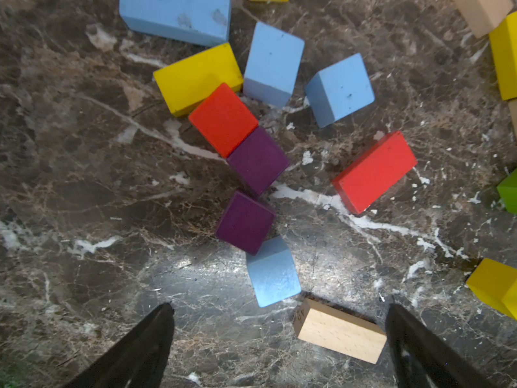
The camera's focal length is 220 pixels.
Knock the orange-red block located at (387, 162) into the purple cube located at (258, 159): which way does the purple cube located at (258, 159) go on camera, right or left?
left
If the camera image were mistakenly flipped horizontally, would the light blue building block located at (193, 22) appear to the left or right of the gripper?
right
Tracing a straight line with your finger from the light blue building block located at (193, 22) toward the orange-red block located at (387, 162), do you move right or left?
right
